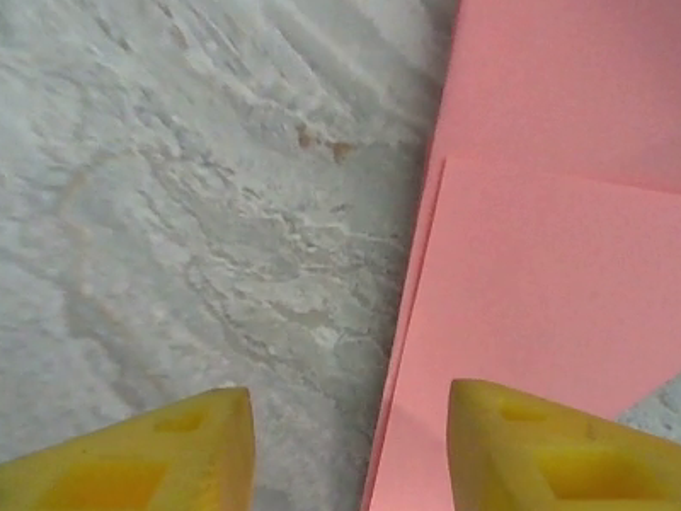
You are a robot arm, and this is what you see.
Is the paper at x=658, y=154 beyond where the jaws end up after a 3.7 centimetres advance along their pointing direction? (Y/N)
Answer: Y
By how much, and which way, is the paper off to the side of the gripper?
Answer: 6.2 centimetres right
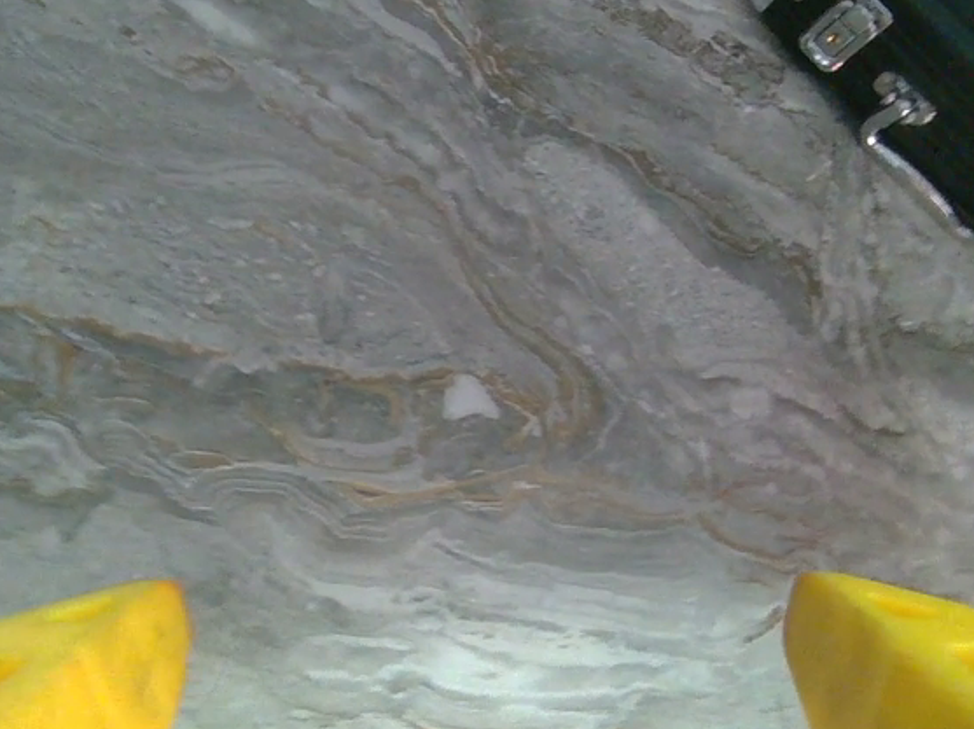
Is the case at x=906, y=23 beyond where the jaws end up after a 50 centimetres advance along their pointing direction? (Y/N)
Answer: N
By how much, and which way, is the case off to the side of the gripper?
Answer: 21.5 centimetres right
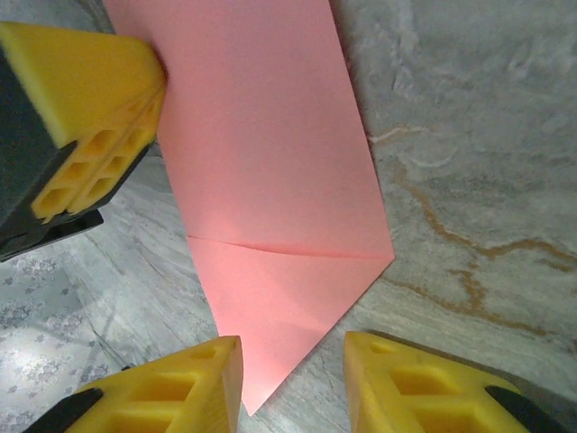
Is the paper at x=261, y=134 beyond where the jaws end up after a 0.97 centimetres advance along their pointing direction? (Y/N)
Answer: Y
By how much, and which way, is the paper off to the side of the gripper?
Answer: 0.8 centimetres left
